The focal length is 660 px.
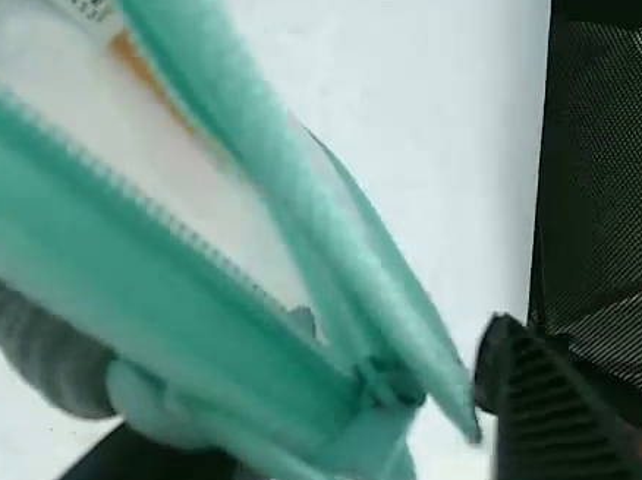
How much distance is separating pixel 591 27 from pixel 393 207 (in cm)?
36.0

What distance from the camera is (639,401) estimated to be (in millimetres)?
575

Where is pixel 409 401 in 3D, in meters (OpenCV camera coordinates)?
(0.014, 0.026, 0.106)

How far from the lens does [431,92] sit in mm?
382

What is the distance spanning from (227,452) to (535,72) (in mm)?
420

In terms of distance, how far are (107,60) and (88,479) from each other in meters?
0.199

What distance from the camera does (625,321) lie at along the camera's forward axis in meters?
0.586

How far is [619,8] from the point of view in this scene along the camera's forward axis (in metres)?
0.575

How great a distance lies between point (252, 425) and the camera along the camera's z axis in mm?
92

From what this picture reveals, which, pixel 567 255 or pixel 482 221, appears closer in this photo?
pixel 482 221

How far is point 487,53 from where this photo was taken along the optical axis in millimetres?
412

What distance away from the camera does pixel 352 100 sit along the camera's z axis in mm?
338

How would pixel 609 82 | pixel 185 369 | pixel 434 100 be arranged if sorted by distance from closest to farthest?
pixel 185 369, pixel 434 100, pixel 609 82

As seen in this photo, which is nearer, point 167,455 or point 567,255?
point 167,455

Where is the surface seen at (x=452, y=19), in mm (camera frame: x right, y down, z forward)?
(77, -130, 384)

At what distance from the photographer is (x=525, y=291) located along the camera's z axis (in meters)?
0.493

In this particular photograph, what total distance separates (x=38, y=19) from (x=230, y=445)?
196 mm

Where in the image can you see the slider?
(380,390)
